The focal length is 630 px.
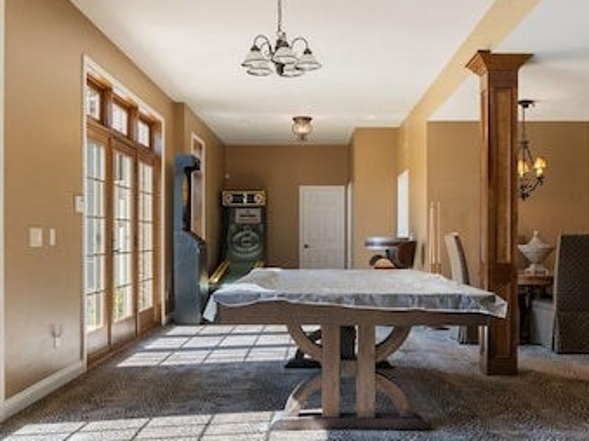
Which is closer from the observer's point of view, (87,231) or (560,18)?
(560,18)

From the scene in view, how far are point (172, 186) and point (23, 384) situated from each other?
4254 millimetres

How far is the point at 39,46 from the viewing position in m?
4.17

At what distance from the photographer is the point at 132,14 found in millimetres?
5019

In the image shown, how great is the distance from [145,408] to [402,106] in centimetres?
590

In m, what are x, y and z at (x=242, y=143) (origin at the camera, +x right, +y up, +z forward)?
(-0.98, 1.45, 12.00)

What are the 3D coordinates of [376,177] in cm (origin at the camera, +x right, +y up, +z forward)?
(131, 67, 1010)

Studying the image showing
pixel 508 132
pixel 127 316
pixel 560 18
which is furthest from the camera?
pixel 127 316

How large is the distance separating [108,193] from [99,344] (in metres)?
1.35

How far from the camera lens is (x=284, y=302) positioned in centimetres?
315

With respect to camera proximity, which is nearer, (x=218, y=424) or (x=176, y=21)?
(x=218, y=424)

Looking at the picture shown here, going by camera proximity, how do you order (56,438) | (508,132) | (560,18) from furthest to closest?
1. (508,132)
2. (560,18)
3. (56,438)

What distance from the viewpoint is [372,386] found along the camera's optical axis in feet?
11.5

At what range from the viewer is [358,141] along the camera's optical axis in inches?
398

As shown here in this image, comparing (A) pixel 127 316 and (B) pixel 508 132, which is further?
(A) pixel 127 316

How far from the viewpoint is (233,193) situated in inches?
457

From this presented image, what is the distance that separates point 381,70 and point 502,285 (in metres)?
2.82

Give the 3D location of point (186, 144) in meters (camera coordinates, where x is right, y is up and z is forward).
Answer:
(-1.43, 1.00, 8.47)

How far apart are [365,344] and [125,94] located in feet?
12.8

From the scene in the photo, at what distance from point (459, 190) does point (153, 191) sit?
142 inches

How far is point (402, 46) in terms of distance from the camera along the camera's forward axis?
19.1ft

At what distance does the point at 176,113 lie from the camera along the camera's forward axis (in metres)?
8.27

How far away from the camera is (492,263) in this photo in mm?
4895
